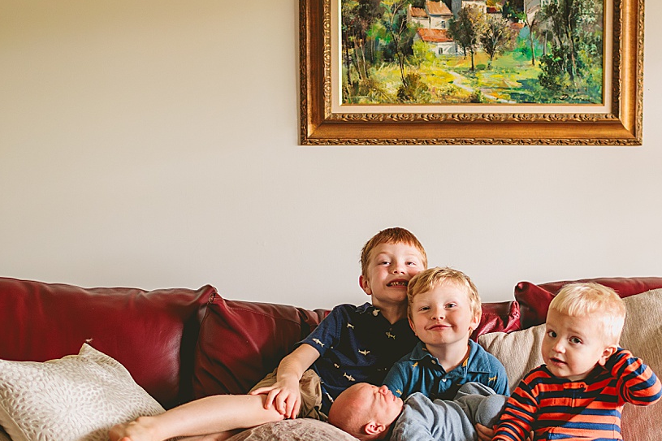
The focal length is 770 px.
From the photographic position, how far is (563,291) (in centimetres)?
168

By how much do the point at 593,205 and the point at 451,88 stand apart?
0.64 metres

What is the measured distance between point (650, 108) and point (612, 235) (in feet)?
1.50

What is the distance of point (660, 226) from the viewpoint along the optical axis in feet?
8.39

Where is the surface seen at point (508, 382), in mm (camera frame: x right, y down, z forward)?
(481, 437, 2034)

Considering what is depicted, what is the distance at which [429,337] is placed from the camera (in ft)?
6.34

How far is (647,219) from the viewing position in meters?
2.56

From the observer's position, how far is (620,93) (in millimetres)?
2532

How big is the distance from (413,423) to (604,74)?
1.44m

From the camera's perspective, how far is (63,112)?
273 centimetres

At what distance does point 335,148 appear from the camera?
2647 millimetres

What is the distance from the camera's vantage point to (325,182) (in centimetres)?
265

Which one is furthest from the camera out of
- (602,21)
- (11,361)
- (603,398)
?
(602,21)

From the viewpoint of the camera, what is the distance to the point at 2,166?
2754mm

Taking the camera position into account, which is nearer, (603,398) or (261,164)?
(603,398)

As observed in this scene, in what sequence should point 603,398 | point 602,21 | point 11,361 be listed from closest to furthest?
point 603,398 < point 11,361 < point 602,21

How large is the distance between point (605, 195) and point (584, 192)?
74 millimetres

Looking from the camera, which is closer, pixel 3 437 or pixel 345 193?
pixel 3 437

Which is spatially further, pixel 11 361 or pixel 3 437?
pixel 11 361

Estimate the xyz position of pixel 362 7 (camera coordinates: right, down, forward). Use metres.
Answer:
(0.11, -0.73, 2.62)

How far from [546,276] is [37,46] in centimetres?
191

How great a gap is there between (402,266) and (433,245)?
0.56m

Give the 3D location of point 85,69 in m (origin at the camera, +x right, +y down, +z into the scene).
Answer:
(-0.82, -0.51, 2.71)
